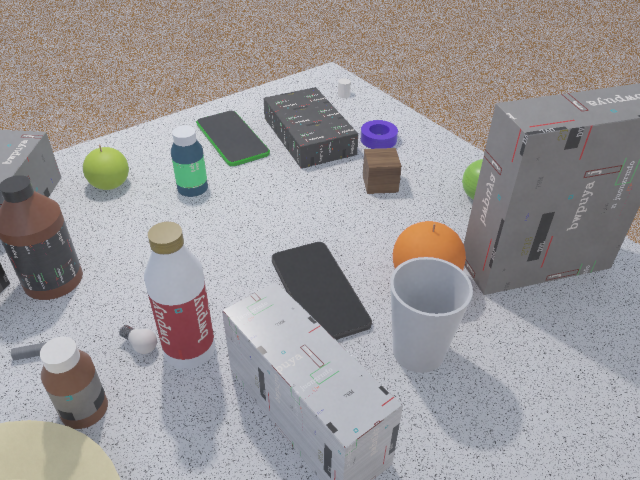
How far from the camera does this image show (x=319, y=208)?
81.7 cm

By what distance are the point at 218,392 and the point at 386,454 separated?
18.0cm

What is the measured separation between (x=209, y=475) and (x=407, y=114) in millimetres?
677

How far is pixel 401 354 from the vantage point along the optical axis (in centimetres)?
61.1

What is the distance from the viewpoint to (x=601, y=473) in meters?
0.539

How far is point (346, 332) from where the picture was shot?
64.8 cm

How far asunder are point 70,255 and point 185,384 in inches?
8.21

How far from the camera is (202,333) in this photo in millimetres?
598

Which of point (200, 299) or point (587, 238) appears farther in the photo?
point (587, 238)

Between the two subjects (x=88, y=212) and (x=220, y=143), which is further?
(x=220, y=143)

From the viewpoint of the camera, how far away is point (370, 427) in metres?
0.465

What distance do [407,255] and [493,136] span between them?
0.508 feet

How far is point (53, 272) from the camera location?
0.667m

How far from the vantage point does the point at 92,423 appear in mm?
569

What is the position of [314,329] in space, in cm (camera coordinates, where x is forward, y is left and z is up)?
(53.7, 0.5, -8.0)

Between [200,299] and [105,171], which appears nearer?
[200,299]

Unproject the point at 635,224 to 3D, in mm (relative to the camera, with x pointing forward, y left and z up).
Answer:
(1823, -955, 47)
